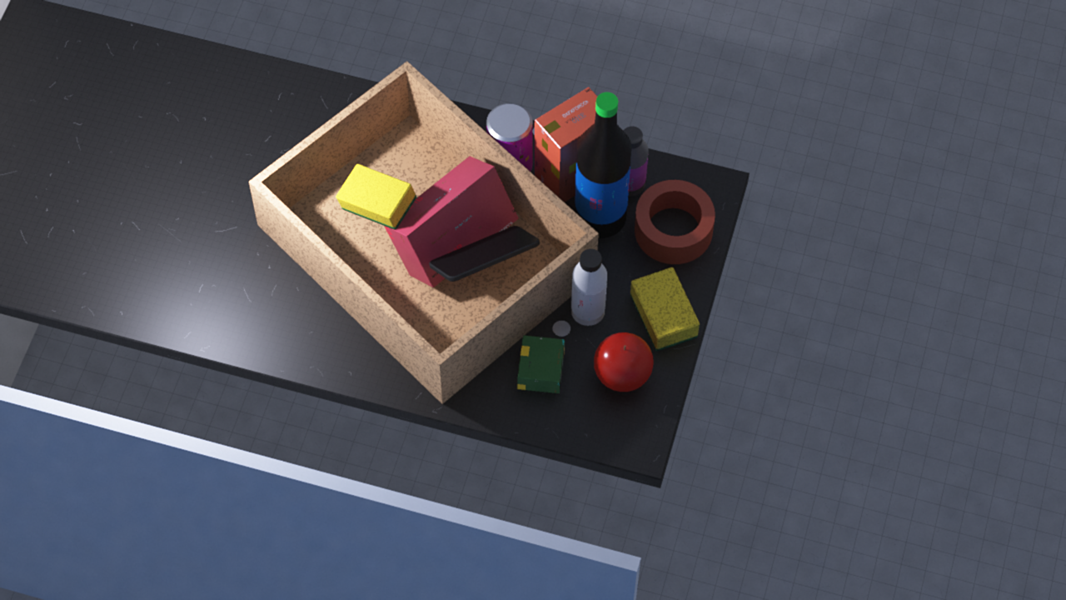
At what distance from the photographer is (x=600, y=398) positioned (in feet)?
10.402

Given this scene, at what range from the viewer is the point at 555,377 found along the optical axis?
3.144 m

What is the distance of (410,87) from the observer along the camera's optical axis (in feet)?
10.891

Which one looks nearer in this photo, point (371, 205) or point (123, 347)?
point (371, 205)

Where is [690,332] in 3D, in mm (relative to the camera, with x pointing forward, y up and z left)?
(3195, -46, -223)

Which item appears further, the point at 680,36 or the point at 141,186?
the point at 680,36

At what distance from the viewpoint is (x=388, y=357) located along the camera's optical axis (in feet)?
10.501

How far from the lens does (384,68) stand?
424.8 centimetres

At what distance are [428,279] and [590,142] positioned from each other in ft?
1.009

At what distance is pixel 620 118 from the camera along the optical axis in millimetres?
4196

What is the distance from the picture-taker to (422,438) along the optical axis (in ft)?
12.731

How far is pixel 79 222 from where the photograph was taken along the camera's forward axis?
10.843ft

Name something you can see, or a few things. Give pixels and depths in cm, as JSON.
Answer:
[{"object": "phone", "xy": [484, 253], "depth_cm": 318.6}, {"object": "box", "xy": [540, 364], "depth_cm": 315.4}]

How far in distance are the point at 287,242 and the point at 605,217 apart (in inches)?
18.02

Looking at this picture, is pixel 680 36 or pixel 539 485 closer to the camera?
pixel 539 485

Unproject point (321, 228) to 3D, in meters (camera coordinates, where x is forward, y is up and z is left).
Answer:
(3.298, 0.104, 0.308)

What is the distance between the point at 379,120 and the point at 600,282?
1.470 ft

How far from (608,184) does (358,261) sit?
0.388 meters
